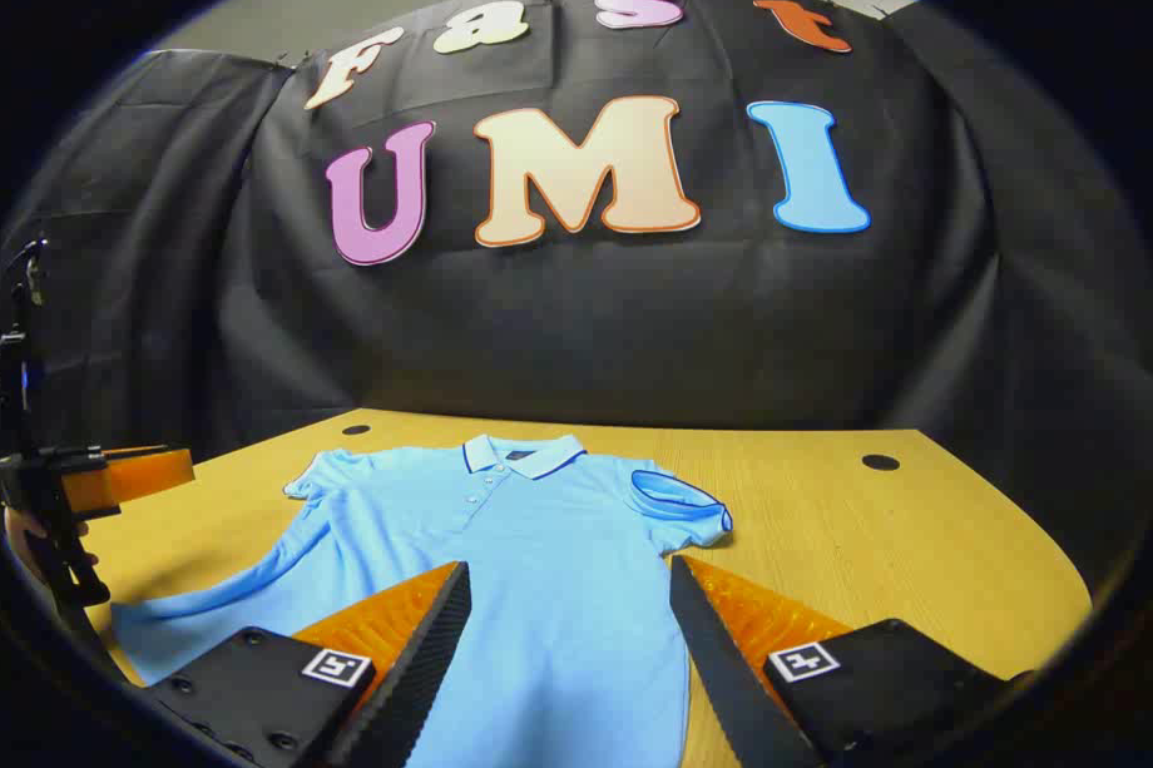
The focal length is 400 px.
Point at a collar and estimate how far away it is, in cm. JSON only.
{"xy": [558, 450], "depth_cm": 53.2}
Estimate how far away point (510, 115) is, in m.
0.551
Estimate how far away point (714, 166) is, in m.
0.510
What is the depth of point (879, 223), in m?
0.460
